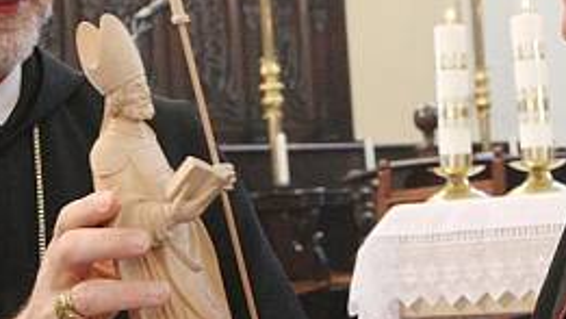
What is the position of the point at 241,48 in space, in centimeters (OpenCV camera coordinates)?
(-24, -65, 1154)

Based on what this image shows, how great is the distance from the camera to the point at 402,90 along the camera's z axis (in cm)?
1325

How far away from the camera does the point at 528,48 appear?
6797 millimetres

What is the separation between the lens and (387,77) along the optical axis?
13.1 metres

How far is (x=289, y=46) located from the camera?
12109 millimetres

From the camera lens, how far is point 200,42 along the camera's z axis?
37.1ft

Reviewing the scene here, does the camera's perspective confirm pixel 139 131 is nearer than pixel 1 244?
Yes

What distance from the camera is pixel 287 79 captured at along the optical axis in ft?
39.5

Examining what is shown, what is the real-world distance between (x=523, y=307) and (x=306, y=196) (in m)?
3.54

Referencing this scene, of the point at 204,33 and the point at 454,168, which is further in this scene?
the point at 204,33

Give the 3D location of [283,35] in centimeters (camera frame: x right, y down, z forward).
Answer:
(0, -76, 1204)

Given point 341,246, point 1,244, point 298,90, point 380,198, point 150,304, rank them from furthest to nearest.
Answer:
point 298,90 > point 341,246 > point 380,198 > point 1,244 > point 150,304

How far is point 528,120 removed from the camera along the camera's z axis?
22.1 feet

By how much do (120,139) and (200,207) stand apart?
15 centimetres

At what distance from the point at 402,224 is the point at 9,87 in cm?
336

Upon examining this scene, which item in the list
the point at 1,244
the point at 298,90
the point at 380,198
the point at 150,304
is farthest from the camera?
the point at 298,90

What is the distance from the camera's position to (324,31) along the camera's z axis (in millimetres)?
12460

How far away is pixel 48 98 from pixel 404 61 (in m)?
10.0

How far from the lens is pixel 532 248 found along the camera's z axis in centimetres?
633

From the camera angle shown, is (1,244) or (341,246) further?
(341,246)

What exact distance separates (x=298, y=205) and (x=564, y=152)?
280 cm

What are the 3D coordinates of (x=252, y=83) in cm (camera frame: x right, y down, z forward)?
(-18, -44, 1152)

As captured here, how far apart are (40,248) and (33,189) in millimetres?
101
